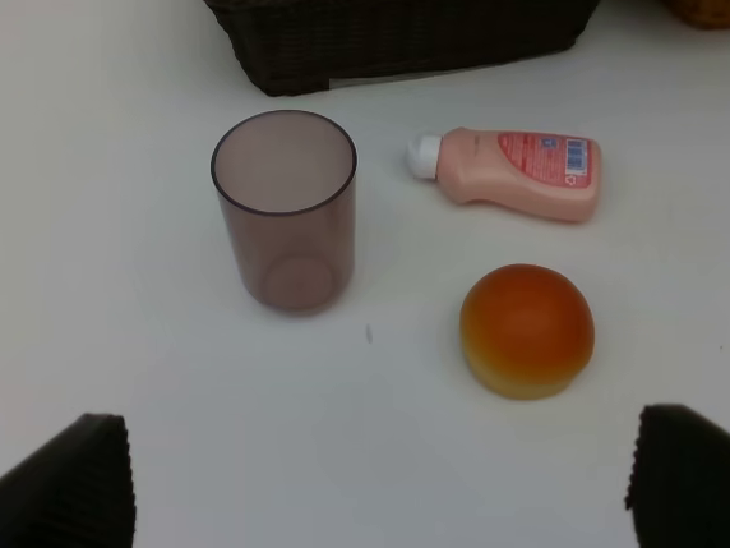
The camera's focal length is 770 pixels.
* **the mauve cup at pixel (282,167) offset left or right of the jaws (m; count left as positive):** 0.04
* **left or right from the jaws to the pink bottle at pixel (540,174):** right
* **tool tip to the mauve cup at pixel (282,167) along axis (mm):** 272
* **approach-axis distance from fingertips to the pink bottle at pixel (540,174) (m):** 0.33
